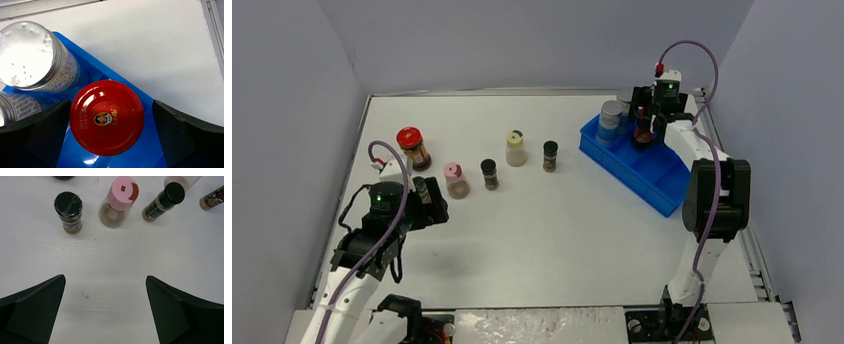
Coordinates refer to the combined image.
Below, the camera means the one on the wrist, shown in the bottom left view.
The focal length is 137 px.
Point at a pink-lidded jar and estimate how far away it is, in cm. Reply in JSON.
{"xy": [119, 200], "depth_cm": 21.5}
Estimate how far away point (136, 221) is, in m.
0.333
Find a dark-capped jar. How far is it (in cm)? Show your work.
Location: (69, 212)
Endpoints: (57, 212), (82, 212)
Size in the image = 82 − 57 = 25 px
True size ≈ 3.7 cm
Depth = focal length × true size ÷ size in the image = 137 × 3.7 ÷ 25 = 20.3 cm
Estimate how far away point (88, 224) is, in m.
0.309
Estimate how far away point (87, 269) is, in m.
0.302
